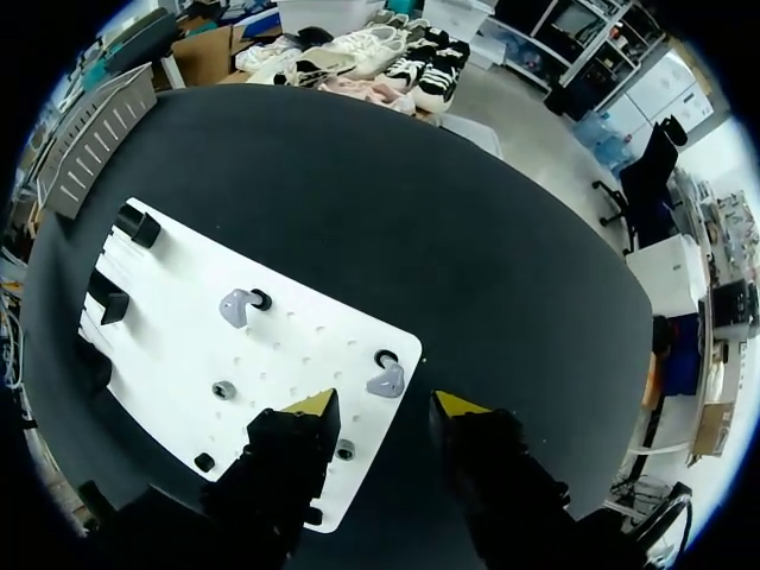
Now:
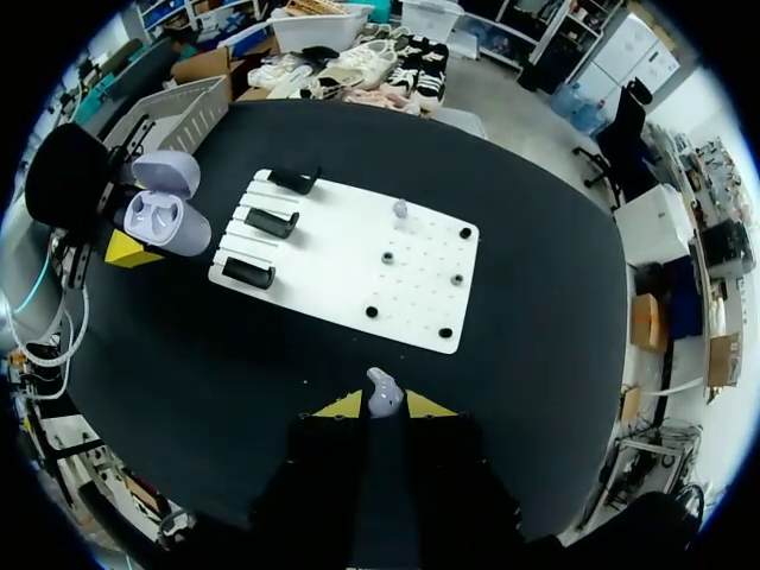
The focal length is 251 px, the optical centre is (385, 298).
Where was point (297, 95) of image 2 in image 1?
[270, 81]
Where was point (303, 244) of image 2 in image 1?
[139, 333]
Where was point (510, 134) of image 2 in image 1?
[527, 157]
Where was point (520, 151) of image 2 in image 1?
[534, 175]
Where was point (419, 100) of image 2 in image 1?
[417, 96]
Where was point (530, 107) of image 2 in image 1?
[553, 131]
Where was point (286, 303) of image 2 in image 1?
[130, 410]
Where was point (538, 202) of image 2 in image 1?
[558, 278]
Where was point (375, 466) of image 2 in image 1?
out of view
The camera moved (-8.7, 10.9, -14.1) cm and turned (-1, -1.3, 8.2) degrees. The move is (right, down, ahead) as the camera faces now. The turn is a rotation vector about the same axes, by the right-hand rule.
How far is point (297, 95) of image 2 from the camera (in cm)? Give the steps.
Match in image 1: (270, 81)
Lens distortion: too large to triangulate
Estimated depth ≈ 53.2 cm
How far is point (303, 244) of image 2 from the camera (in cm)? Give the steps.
Match in image 1: (139, 333)
Lens distortion: too large to triangulate
Estimated depth ≈ 26.2 cm
